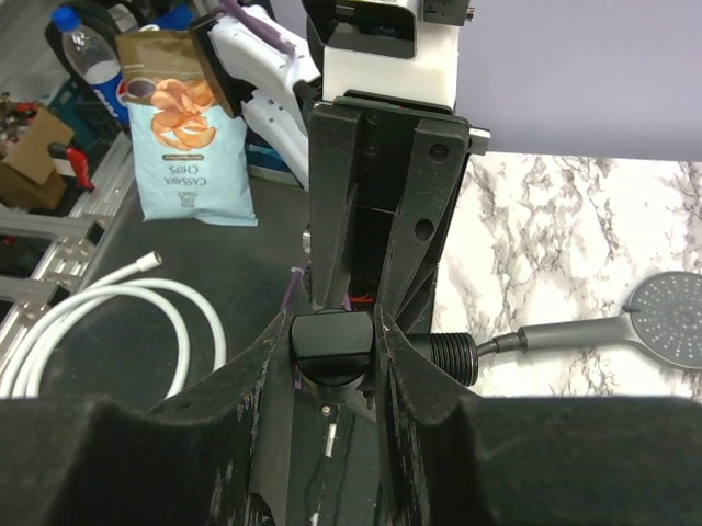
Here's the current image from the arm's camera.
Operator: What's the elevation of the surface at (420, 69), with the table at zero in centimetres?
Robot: 40.7 cm
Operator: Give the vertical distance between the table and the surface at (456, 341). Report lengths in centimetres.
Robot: 37.5 cm
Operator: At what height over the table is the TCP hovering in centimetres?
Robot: 38.8 cm
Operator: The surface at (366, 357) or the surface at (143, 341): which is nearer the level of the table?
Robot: the surface at (143, 341)
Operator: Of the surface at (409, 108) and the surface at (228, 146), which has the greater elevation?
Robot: the surface at (409, 108)
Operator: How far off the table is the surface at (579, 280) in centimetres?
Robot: 0.0 cm
